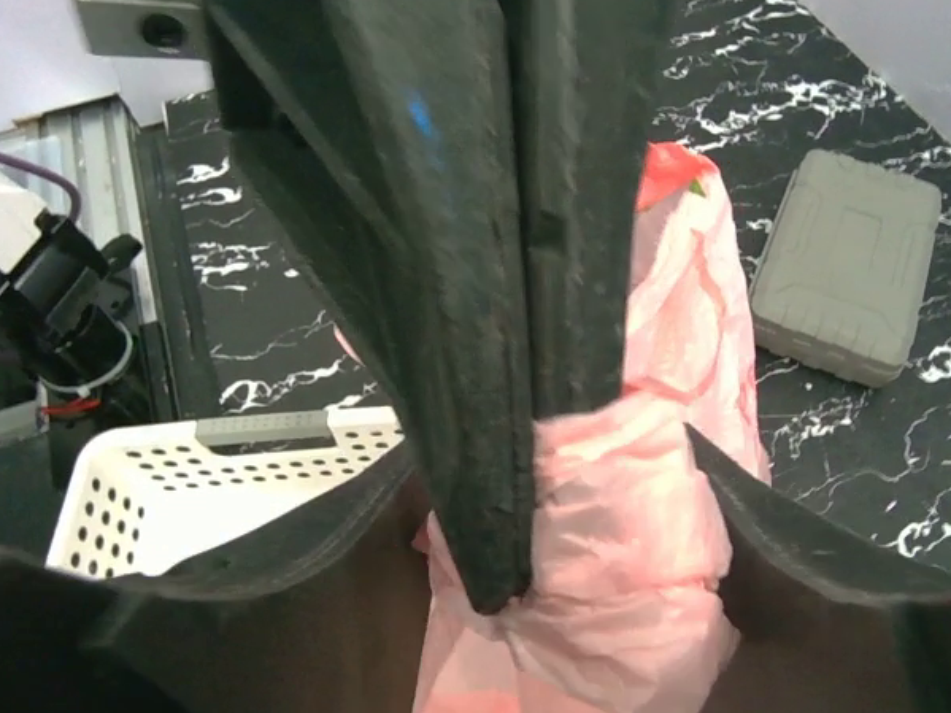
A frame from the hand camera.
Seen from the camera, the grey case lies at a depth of 52.0 cm.
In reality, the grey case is 12.1 cm wide.
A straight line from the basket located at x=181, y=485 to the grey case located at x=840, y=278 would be 48.7 cm long.
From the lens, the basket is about 44.8 cm away.
